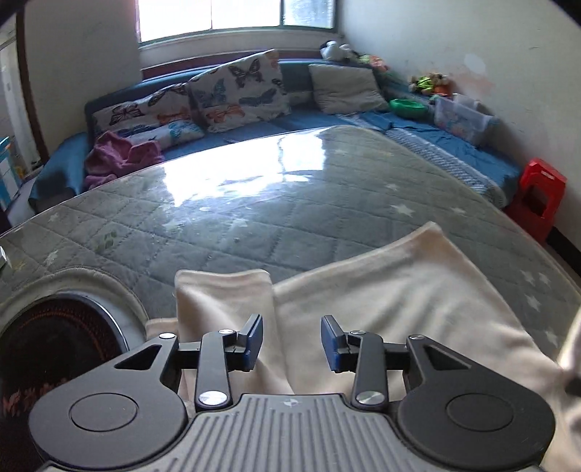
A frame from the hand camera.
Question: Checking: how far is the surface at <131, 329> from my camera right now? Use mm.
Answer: Approximately 177mm

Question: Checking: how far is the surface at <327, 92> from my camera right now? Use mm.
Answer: Approximately 1709mm

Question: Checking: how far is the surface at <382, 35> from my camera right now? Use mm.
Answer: Approximately 1775mm

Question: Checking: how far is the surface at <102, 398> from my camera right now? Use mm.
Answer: Approximately 48mm

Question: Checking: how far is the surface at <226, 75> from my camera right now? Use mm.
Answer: Approximately 1348mm

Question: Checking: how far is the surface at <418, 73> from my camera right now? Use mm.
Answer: Approximately 1711mm

